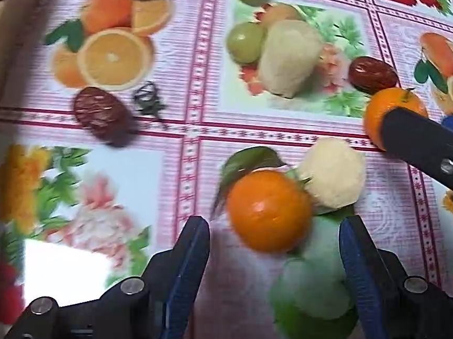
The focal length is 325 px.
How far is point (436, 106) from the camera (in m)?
0.201
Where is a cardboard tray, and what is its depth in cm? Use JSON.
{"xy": [22, 6], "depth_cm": 14.4}
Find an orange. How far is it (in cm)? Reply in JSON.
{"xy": [269, 210], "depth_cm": 11.5}
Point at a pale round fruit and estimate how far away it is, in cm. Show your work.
Pixel: (332, 179)
Opposite edges: (305, 154), (361, 194)
Size in the image = √((361 − 305)² + (194 − 154)²) = 69 px
Actual size ≈ 2.9 cm
Depth = focal length × actual size / size in the image = 325 × 2.9 / 69 = 13.7 cm
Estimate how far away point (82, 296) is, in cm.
10.7
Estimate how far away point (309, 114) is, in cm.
17.4
